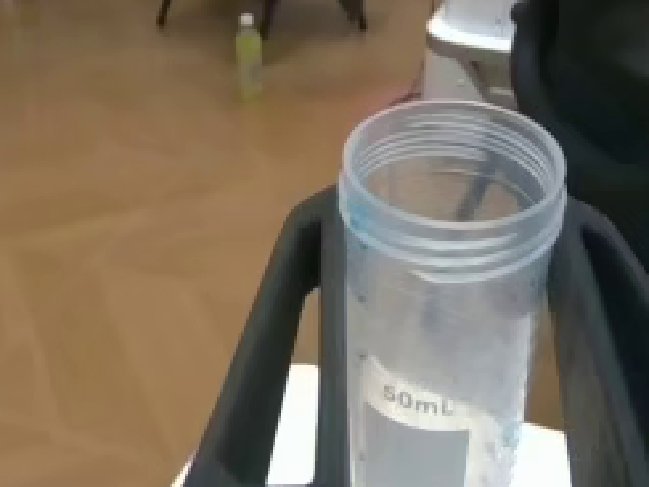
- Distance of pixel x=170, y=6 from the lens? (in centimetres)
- It's about 272.6 cm away.
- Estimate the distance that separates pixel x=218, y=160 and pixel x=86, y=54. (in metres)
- Looks like 0.729 m.
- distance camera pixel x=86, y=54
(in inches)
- 96.1 in, roughly.
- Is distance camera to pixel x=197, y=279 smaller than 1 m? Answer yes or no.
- no
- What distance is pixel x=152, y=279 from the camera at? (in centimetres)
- Around 161.2 cm.
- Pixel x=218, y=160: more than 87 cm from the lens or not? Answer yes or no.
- yes
